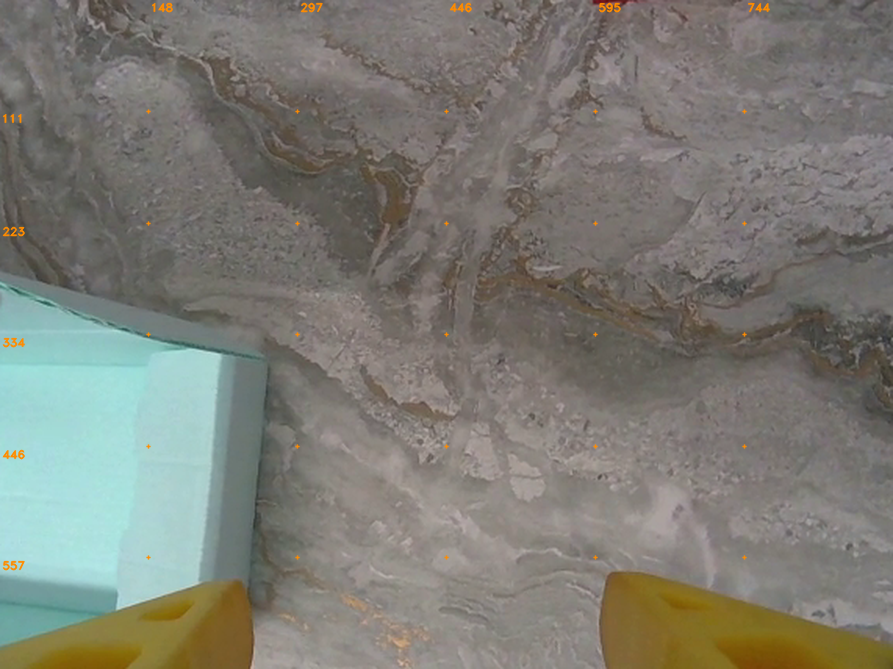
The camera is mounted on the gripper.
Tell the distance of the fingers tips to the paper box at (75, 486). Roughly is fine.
roughly 8 in

